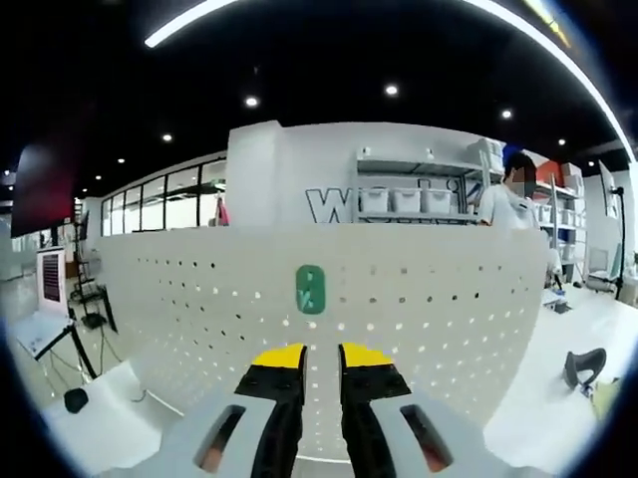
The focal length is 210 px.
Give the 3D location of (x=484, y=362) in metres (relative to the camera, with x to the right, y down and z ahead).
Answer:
(0.184, 0.132, 0.157)

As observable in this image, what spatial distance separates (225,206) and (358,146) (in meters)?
1.885

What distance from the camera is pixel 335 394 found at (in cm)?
18.7

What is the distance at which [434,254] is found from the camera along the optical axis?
0.160 meters

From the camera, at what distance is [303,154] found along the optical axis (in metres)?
2.594

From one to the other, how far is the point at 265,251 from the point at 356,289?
8.5cm

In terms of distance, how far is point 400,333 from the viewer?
17.0cm

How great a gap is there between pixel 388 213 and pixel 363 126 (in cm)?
139.5

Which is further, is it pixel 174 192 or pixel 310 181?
pixel 174 192

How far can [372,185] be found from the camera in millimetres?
2483

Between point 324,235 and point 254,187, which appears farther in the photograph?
point 254,187

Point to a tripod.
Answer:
(69, 398)

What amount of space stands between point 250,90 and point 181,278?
9.821 ft

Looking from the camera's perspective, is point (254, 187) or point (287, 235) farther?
point (254, 187)

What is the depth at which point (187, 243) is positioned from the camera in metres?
0.196

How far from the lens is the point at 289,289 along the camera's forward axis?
7.15 inches

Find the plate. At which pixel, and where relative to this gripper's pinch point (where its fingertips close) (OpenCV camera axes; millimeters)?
[310,290], offset (-22, -17, 51)

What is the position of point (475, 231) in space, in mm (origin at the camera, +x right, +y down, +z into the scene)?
(135, -13, 151)

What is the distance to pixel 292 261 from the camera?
0.586 feet

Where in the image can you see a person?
(504, 214)
